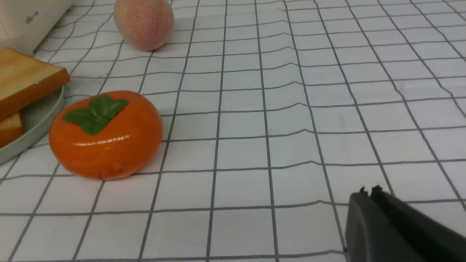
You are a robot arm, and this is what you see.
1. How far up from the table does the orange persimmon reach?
Roughly 58 millimetres
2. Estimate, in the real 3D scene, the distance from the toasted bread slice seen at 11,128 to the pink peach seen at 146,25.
Roughly 186 millimetres
